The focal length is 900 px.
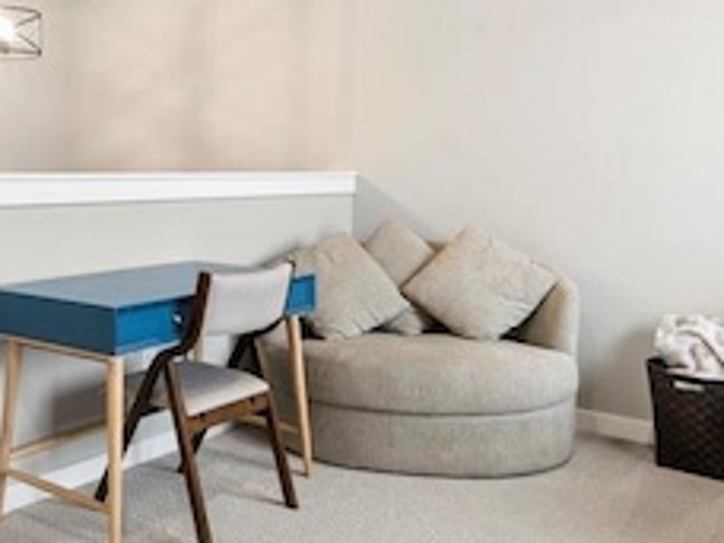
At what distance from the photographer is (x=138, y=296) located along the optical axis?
2.66m

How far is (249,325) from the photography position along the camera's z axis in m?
2.91

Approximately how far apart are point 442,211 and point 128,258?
1.80 meters

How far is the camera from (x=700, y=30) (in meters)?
3.99

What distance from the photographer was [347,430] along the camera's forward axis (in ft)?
12.0

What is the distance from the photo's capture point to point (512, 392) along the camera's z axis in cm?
366

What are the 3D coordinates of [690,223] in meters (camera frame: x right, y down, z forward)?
(1.29, -0.22, 4.10)

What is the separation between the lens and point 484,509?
11.1 ft

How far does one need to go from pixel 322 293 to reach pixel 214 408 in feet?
4.04

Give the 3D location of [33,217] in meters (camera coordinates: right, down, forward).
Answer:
(-1.11, -0.18, 2.89)

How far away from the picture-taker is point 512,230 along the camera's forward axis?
14.6ft

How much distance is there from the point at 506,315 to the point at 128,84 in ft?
9.59

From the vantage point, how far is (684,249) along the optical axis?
162 inches

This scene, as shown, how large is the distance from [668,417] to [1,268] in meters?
2.59

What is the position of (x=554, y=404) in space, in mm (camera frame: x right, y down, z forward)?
(683, 489, 3809)

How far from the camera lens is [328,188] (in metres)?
4.58
